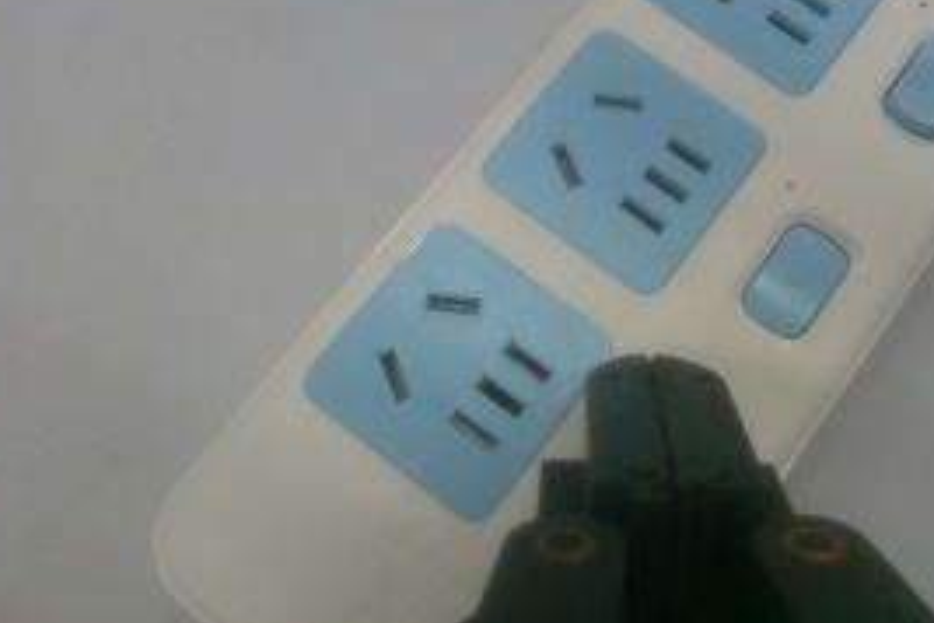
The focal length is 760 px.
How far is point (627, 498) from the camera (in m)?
0.076
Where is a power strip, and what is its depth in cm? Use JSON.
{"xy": [697, 204], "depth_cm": 11.9}
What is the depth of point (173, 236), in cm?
14.6
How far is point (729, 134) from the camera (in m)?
0.121
